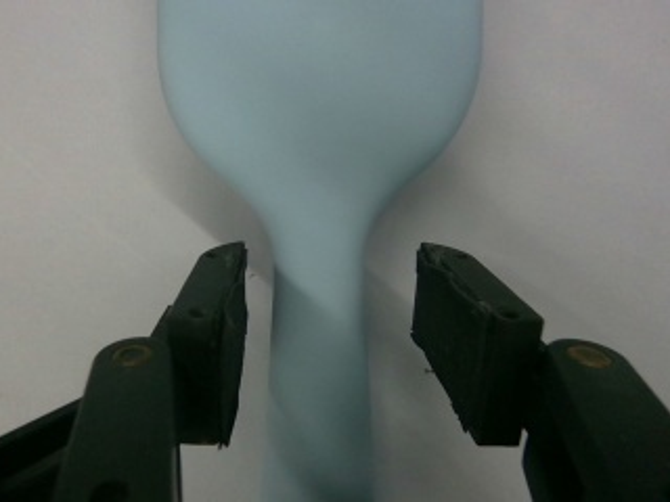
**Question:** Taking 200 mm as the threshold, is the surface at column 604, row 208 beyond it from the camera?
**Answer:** no

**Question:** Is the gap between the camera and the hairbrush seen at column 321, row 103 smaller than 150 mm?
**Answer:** yes

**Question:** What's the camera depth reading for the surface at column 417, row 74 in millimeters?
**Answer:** 95 mm

